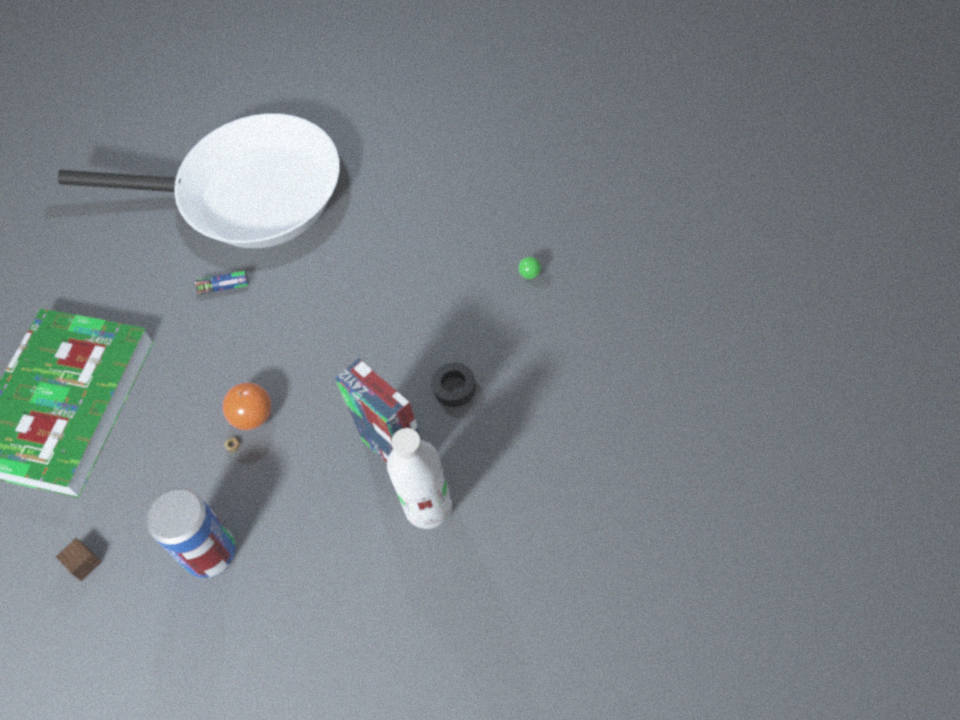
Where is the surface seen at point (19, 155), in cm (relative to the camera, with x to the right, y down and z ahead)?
(-71.9, -31.9, 161.4)

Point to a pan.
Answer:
(244, 180)

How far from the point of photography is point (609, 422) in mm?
1283

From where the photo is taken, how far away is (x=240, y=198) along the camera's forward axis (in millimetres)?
1521

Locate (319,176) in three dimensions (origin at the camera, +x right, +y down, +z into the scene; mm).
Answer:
(-237, -271, 1529)

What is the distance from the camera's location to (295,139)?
1.554 meters

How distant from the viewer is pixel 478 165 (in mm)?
1516

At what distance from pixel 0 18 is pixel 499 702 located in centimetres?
144.5

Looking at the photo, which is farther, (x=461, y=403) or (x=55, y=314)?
(x=55, y=314)

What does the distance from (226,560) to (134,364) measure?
0.320 metres

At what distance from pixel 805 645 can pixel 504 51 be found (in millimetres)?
996

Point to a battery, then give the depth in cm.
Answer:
[222,282], 142.7 cm

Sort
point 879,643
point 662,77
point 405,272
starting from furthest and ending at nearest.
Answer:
point 662,77 → point 405,272 → point 879,643

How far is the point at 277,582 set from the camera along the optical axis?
1.217 metres

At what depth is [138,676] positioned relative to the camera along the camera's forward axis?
3.857ft

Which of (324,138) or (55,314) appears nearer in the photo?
(55,314)

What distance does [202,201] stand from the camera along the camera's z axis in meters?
1.525

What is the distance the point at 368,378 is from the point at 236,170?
1.804 ft

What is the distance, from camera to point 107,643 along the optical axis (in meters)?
1.199
